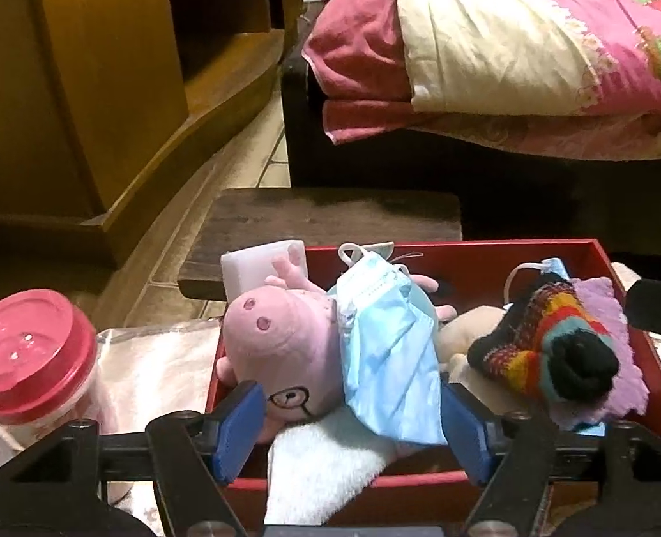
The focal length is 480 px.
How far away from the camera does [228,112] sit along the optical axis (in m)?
1.06

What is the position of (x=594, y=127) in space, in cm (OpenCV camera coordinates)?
(27.1, -14.9, 42.5)

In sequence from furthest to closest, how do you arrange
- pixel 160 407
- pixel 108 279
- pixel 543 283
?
pixel 108 279 > pixel 160 407 > pixel 543 283

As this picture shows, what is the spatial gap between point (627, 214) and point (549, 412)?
1.310 feet

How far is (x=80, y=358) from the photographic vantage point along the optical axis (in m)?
0.21

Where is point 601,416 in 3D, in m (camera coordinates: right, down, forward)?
(0.143, 0.078, 0.216)

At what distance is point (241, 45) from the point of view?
4.268 ft

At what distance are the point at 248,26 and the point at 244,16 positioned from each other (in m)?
0.04

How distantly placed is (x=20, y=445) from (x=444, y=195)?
18.05 inches

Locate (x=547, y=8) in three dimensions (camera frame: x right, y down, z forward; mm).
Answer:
(216, -267, 397)

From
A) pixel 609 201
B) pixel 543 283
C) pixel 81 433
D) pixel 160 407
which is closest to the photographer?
pixel 81 433

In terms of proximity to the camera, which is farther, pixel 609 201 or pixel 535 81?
pixel 609 201

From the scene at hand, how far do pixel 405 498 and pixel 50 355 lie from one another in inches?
7.44

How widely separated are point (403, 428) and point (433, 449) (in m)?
0.03

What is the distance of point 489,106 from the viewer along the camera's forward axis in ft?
1.38

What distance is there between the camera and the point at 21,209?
73.2cm

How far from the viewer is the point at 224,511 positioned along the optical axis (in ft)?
0.21

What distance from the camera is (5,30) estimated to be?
0.49 m

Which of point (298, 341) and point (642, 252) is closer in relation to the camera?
point (298, 341)

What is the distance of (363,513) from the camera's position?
0.24 m

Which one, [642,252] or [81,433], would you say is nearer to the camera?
[81,433]

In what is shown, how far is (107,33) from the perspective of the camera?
0.63 m

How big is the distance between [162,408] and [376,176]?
0.33 m
